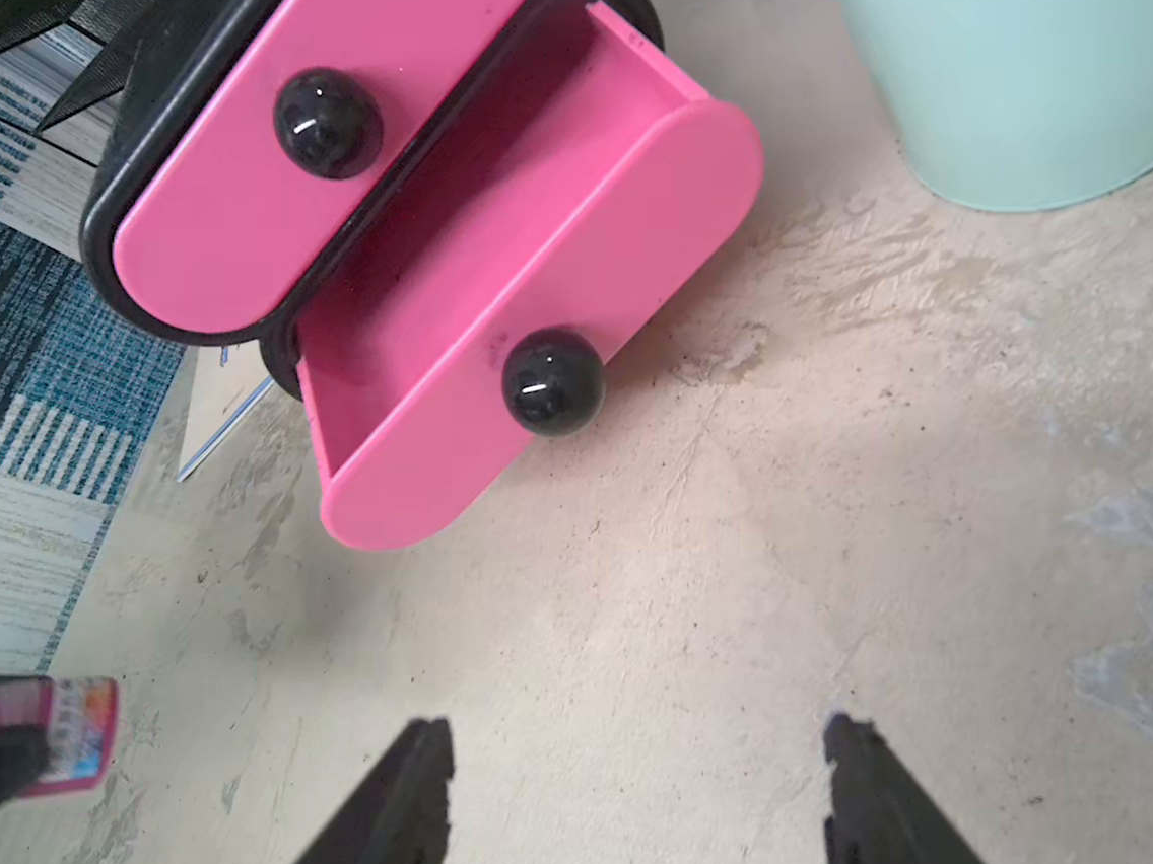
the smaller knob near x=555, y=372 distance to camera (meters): 0.195
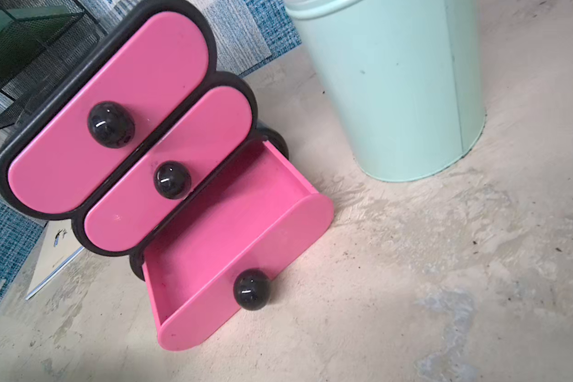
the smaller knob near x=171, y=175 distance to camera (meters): 0.254
